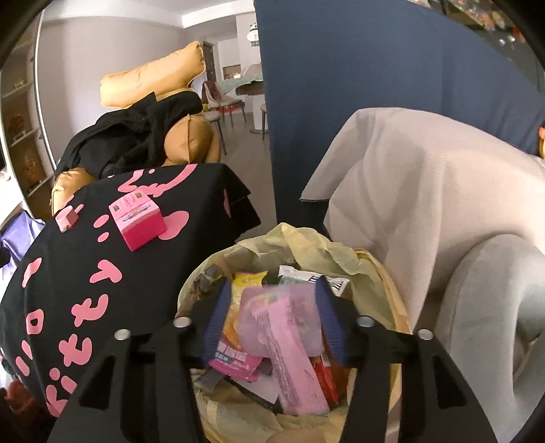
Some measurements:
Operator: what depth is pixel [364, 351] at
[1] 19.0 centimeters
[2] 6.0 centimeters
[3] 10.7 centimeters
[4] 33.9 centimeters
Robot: 2
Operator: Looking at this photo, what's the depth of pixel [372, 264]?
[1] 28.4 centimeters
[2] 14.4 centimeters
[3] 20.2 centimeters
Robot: 3
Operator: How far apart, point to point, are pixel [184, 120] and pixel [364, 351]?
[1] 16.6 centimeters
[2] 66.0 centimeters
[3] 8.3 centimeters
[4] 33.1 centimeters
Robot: 2
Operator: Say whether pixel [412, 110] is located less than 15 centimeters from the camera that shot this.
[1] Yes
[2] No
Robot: 2
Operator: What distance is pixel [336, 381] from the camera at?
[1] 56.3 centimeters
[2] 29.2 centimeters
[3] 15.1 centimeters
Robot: 3
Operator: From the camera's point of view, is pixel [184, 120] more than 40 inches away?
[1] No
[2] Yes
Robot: 1
